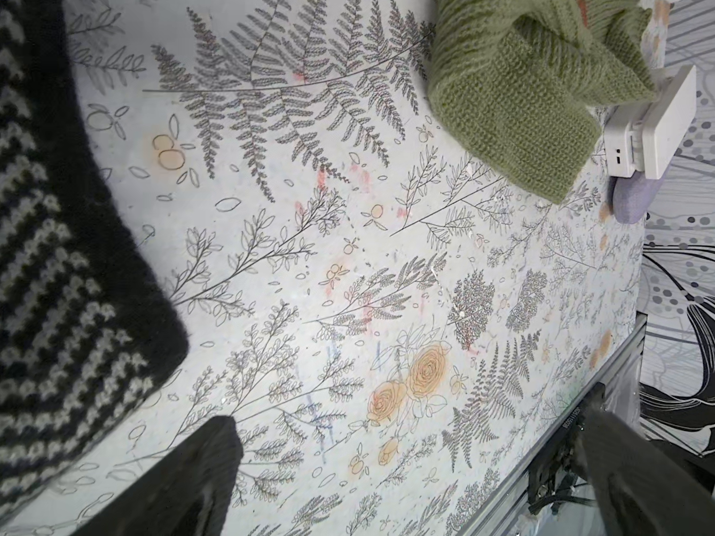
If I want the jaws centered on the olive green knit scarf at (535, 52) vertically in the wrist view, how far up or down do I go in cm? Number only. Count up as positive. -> +7.5
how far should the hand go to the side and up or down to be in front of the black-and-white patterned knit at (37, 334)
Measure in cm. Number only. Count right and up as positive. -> -10.2, +1.8
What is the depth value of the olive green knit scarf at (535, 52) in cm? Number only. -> 25.3
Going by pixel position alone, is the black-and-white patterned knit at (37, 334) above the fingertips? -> yes
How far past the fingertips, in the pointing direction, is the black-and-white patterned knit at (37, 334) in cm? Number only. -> 1.4
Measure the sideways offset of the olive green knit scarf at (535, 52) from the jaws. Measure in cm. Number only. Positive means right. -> +9.1
